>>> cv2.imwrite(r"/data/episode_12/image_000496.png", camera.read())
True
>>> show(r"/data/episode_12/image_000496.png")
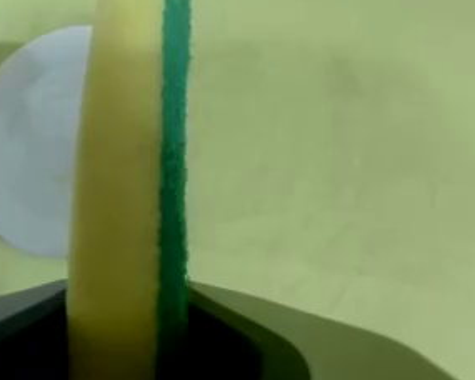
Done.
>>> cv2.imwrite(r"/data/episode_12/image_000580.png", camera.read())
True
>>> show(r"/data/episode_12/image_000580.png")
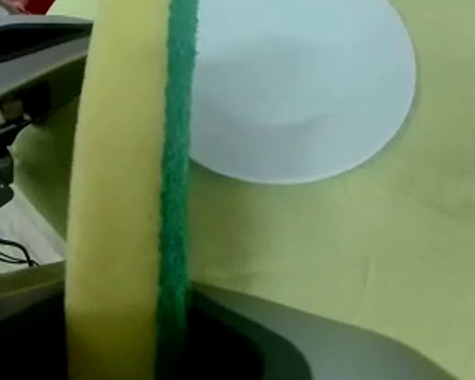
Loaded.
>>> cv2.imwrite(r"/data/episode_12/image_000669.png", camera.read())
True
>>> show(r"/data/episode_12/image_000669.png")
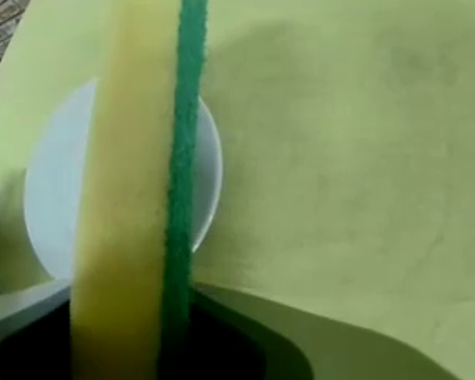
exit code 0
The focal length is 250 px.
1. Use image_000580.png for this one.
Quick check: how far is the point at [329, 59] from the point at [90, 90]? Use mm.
126
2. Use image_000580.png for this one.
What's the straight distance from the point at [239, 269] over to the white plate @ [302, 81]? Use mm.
102
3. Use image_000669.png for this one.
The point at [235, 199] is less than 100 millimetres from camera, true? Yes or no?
No.
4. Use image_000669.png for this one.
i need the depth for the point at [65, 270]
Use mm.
132
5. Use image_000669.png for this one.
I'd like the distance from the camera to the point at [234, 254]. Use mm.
131
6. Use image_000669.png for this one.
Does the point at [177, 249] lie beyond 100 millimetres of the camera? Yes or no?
No.
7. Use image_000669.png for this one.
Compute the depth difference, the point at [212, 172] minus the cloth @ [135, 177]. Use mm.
63
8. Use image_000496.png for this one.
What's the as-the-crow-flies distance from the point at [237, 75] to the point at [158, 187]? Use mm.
115
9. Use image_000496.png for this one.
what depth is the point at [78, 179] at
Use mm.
64
